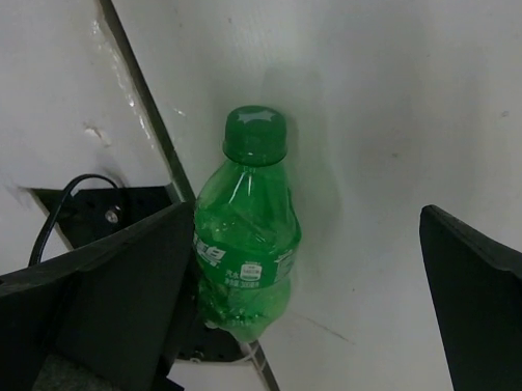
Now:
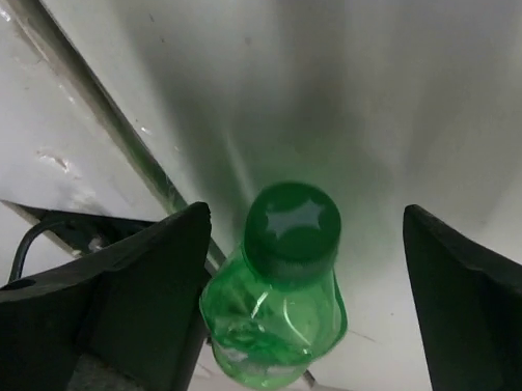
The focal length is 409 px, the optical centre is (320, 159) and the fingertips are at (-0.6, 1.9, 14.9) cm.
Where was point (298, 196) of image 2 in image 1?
[257, 105]
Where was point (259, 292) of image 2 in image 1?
[237, 177]
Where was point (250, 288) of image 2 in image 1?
[228, 180]
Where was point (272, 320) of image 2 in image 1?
[241, 202]
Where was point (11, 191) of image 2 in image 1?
[58, 168]
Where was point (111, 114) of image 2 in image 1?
[138, 81]
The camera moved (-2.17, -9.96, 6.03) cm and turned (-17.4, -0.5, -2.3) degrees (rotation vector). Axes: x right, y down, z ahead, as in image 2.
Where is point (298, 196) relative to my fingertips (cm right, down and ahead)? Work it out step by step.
Same point in image 1: (257, 105)
Lens distortion: small
With the camera's turn undone = (257, 105) rotated by (17.4, 0.5, 2.3) degrees = (260, -34)
Parallax in y = -34 - 196 = -230 px
Pixels from centre = -34 - 159 = -193 px
Depth = (focal length * move down - pixels from centre * move ahead) / parallax = (409 * (-9.96) - (-193) * 6.03) / (-230) = (-4073.64 - (-1163.79)) / (-230) = -2909.85 / (-230) = 12.7 cm
Right of the camera = (x - centre x) * depth / focal length = (298 - 320) * 12.7 / 409 = -0.7 cm
Down from the camera = (y - centre y) * depth / focal length = (196 - 159) * 12.7 / 409 = 1.1 cm
From the fingertips = (right, down, depth) - fingertips = (-0.7, 1.1, 12.7) - (-0.6, 1.9, 14.9) = (-0.1, -0.8, -2.2) cm
Would the fingertips close on that exact spot? no
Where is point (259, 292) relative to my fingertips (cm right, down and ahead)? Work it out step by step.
Same point in image 1: (237, 177)
Lens distortion: small
With the camera's turn undone = (237, 177) rotated by (17.4, 0.5, 2.3) degrees = (240, 47)
Parallax in y = 47 - 292 = -245 px
Pixels from centre = 47 - 159 = -112 px
Depth = (focal length * move down - pixels from centre * move ahead) / parallax = (409 * (-9.96) - (-112) * 6.03) / (-245) = (-4073.64 - (-675.36)) / (-245) = -3398.28 / (-245) = 13.9 cm
Right of the camera = (x - centre x) * depth / focal length = (259 - 320) * 13.9 / 409 = -2.1 cm
Down from the camera = (y - centre y) * depth / focal length = (292 - 159) * 13.9 / 409 = 4.5 cm
From the fingertips = (right, down, depth) - fingertips = (-2.1, 4.5, 13.9) - (-0.6, 1.9, 14.9) = (-1.5, 2.6, -1.0) cm
Would the fingertips close on that exact spot? maybe
